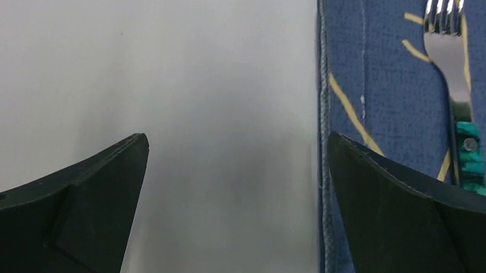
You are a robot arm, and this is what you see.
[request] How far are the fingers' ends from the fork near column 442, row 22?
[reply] around 14.9 centimeters
